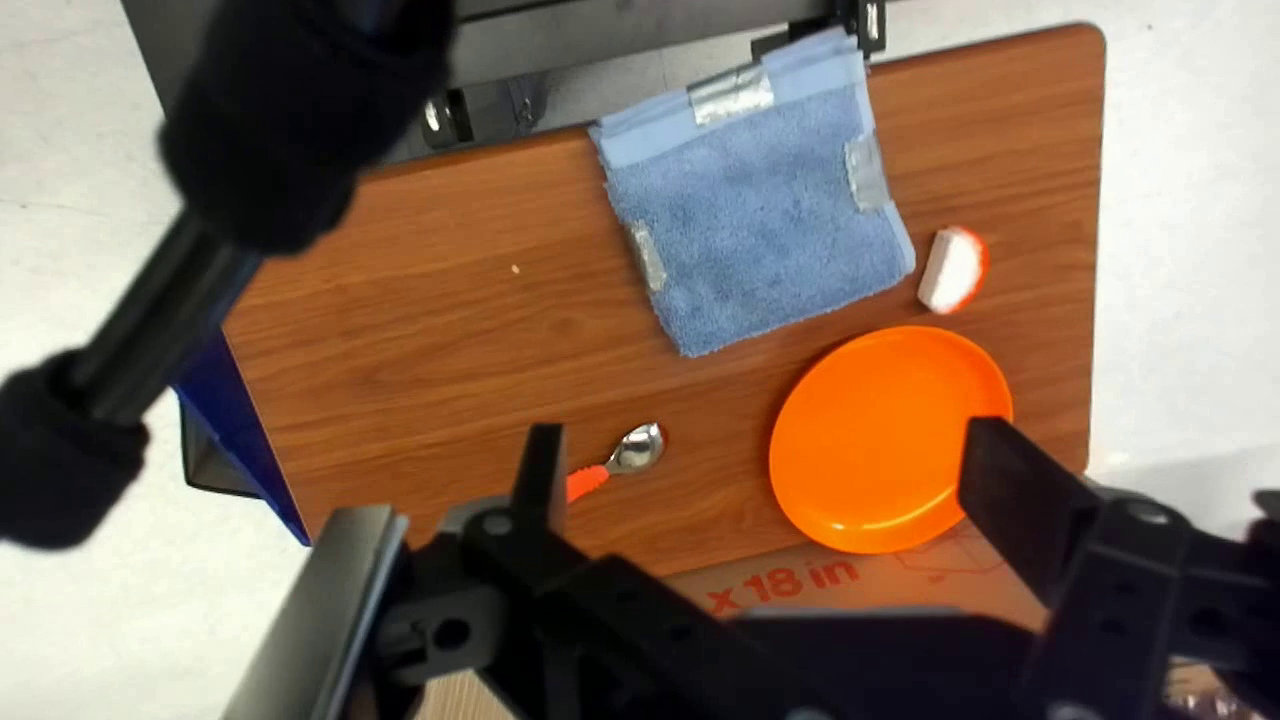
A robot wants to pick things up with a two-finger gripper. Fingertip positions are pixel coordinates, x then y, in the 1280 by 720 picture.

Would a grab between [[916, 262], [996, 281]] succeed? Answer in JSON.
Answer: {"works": true}

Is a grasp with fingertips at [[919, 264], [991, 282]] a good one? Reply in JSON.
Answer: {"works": true}

